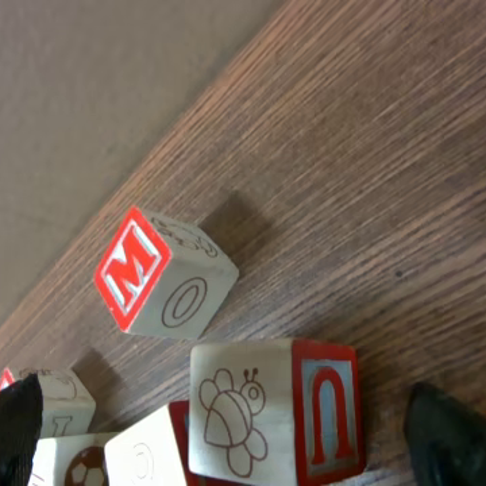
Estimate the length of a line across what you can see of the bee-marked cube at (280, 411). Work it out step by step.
Actual span ≈ 4.0 cm
Edges: (191, 411), (359, 411)
Span in the image = 359 - 191 = 168 px
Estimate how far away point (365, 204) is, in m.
0.12
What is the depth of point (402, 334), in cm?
10.7
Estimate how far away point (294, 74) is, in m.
0.15
